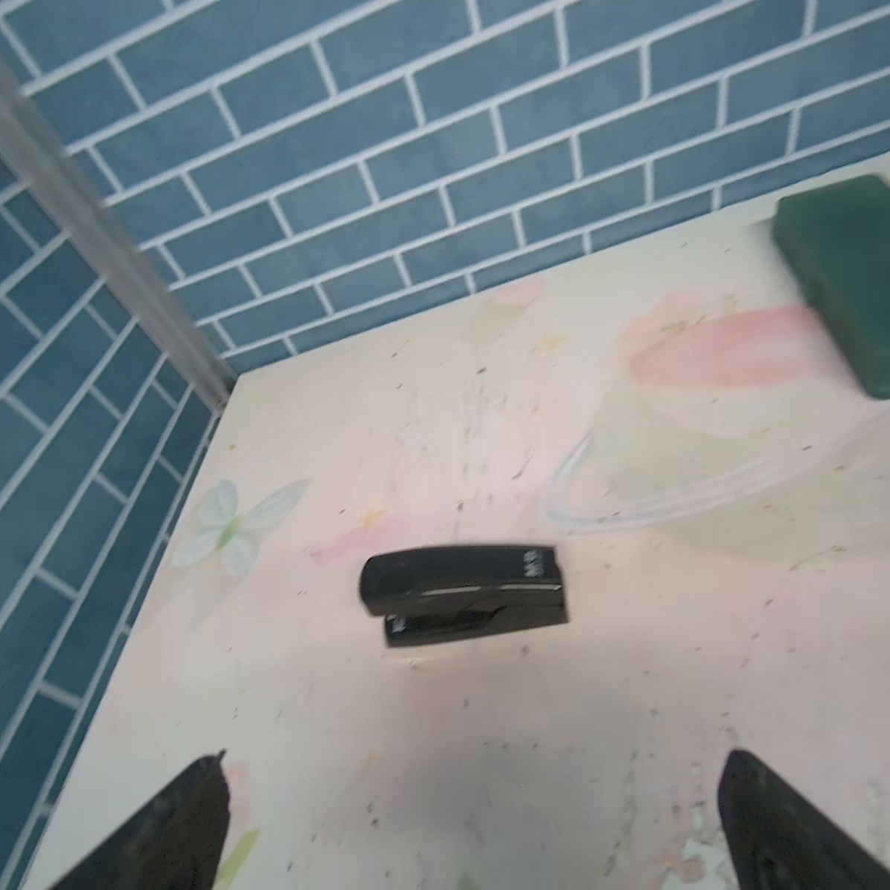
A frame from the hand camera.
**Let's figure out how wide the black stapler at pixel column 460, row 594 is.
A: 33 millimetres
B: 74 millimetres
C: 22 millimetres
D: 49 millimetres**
D: 49 millimetres

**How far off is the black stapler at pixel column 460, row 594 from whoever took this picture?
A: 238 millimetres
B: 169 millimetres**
A: 238 millimetres

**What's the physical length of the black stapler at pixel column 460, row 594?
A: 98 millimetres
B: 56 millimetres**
A: 98 millimetres

